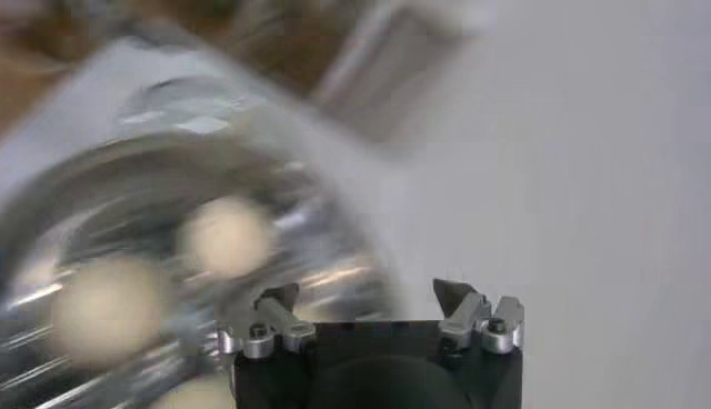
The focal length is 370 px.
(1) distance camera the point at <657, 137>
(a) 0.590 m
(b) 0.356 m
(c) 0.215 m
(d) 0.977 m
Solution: (b) 0.356 m
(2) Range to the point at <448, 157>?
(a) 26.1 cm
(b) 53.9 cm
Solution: (b) 53.9 cm
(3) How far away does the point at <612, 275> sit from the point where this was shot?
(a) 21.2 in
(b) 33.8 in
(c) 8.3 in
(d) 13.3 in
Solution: (d) 13.3 in
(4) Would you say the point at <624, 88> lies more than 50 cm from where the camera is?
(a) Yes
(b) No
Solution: (b) No
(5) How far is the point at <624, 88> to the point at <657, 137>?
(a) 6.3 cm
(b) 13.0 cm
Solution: (a) 6.3 cm
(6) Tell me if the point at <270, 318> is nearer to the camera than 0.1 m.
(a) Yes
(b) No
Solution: (b) No
